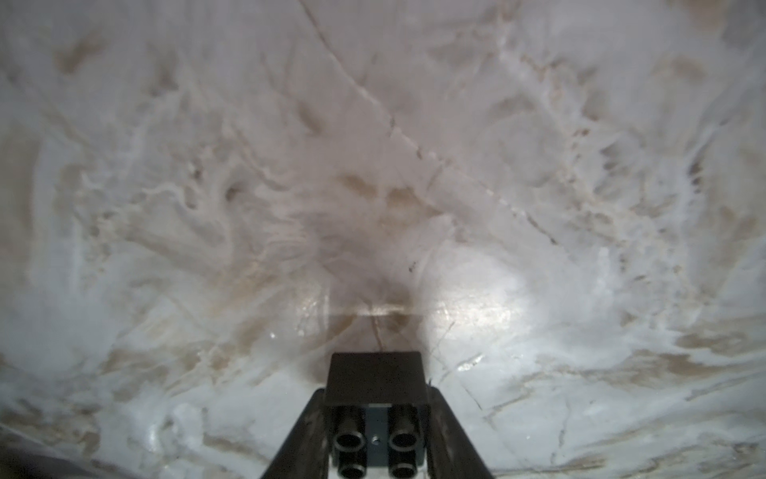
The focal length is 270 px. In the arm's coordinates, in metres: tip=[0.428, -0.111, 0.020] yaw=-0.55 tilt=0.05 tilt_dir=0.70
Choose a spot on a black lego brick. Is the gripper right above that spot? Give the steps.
Black lego brick: at (376, 375)
Where the gripper would land: (378, 401)
Error right in the picture ≈ -0.002 m
Error up in the picture ≈ 0.018 m
Picture right, in the arm's axes = (cos(yaw), sin(yaw)) = (cos(-0.55), sin(-0.55)) = (0.853, -0.523)
Picture up, in the arm's axes = (-sin(yaw), cos(yaw)) = (0.523, 0.853)
Move = error right * picture right + error up * picture up = -0.002 * (0.853, -0.523) + 0.018 * (0.523, 0.853) = (0.008, 0.016) m
New position = tip + move = (0.428, -0.111) + (0.008, 0.016) = (0.436, -0.095) m
Distance to move = sqrt(0.008^2 + 0.016^2) = 0.018 m
Lined up (within 0.02 m)? 0.018 < 0.02, so yes
